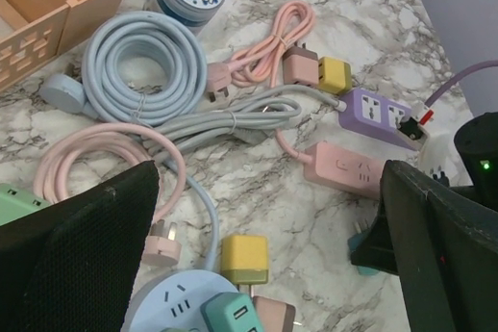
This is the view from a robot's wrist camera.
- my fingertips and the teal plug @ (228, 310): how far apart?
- 8.5 in
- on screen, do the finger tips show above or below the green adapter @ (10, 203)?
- above
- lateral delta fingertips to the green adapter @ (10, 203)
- 7.4 in left
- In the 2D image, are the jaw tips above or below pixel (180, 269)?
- above
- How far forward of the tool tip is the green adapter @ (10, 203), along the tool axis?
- 2.3 in
